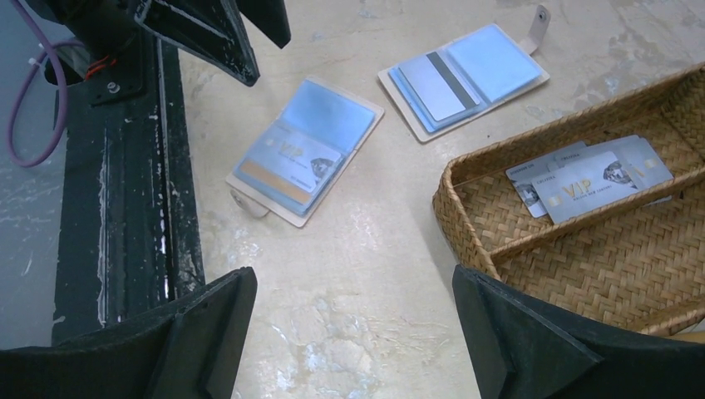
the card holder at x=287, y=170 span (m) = 0.173
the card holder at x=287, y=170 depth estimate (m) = 0.368
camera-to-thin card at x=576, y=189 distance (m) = 0.331
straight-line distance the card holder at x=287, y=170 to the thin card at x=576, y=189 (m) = 0.277
